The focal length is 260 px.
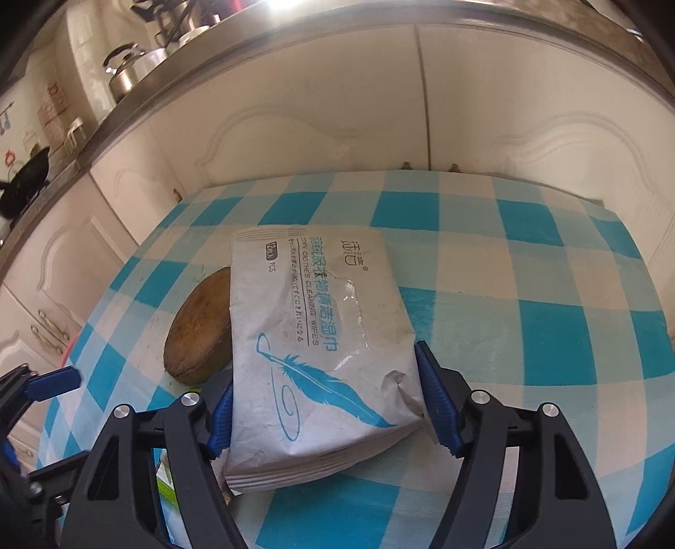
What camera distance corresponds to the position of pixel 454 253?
17.0 cm

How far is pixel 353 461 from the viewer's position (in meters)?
0.09

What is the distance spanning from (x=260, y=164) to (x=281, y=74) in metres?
0.13

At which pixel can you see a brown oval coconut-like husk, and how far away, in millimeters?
(198, 333), 143 millimeters

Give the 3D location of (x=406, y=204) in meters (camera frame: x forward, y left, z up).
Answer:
(0.216, -0.059, 0.066)

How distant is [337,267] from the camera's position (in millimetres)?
137

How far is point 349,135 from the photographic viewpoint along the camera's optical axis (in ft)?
0.81

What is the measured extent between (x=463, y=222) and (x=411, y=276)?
0.07 metres

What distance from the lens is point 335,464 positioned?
0.276ft

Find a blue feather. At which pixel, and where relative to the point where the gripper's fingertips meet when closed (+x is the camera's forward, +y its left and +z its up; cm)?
(316,387), offset (-4.1, 0.9, -0.2)

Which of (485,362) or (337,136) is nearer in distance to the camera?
(485,362)

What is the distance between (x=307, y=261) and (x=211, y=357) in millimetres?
79

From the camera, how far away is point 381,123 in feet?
0.75

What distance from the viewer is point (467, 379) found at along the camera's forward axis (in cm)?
11.4

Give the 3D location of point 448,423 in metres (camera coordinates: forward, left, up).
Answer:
(0.069, -0.035, -0.046)

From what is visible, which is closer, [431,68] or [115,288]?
[431,68]

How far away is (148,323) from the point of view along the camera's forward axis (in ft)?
0.60

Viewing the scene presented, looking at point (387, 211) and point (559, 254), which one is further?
point (387, 211)

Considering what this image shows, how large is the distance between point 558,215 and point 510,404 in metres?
0.18
